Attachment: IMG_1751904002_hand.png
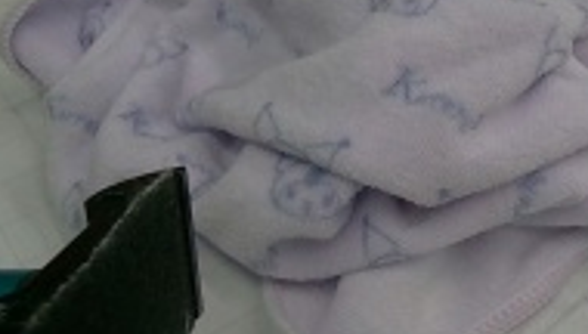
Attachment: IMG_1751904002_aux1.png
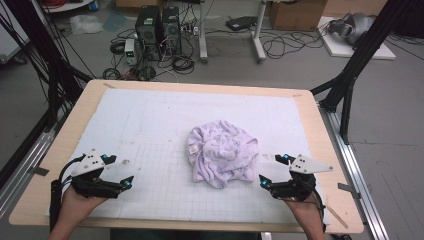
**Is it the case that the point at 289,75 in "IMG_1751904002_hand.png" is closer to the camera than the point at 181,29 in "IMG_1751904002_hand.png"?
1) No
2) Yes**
2

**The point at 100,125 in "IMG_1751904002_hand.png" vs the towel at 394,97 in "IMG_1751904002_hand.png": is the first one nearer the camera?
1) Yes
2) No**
2

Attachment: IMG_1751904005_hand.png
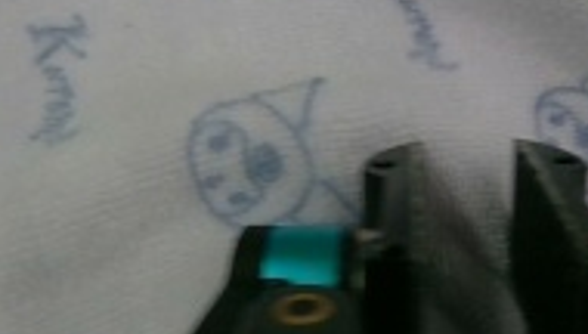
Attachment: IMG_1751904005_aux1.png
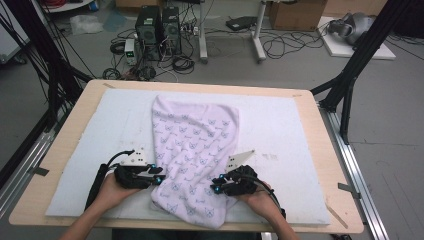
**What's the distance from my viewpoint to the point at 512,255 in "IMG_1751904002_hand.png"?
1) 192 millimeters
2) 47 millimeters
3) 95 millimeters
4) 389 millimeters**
1

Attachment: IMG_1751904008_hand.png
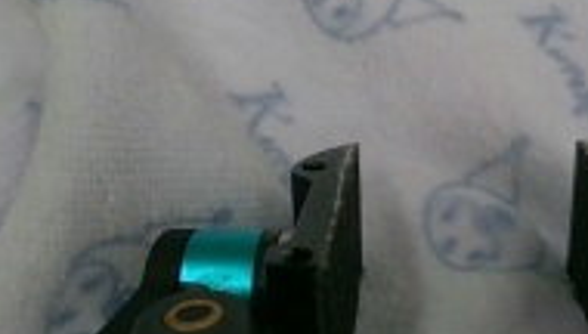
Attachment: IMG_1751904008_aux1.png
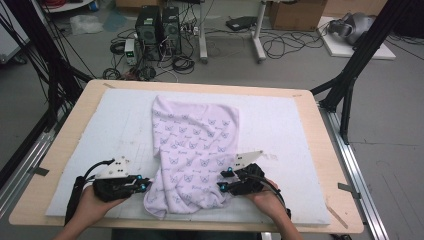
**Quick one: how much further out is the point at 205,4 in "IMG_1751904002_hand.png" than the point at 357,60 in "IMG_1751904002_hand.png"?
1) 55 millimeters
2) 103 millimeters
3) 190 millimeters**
1

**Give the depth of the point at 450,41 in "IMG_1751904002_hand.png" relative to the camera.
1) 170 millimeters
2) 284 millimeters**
1

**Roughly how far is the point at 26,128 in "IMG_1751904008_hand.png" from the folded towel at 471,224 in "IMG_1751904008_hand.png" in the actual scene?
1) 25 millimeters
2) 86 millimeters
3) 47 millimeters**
2

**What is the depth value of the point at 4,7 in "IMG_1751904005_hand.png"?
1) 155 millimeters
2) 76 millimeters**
1

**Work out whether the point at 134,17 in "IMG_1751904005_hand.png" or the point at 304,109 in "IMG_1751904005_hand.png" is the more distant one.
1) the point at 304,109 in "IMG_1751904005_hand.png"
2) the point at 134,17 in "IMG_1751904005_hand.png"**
2

